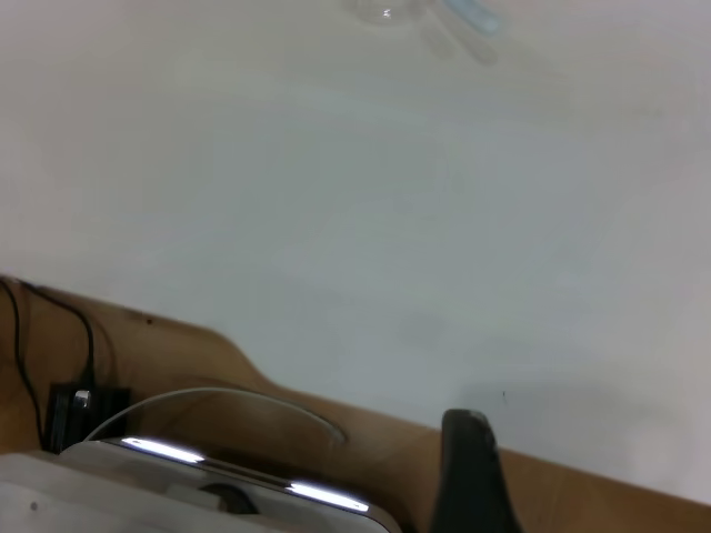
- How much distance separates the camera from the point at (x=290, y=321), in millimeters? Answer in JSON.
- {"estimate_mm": 448}
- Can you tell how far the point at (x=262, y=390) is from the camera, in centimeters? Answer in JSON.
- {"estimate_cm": 46.1}
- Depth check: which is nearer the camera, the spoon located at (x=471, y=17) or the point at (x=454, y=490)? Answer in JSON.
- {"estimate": "point at (x=454, y=490)"}
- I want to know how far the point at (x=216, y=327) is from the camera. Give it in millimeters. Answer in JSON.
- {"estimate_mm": 453}
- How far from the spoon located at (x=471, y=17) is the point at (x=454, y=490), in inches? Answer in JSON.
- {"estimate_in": 16.5}
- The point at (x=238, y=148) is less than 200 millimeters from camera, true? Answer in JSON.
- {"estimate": false}
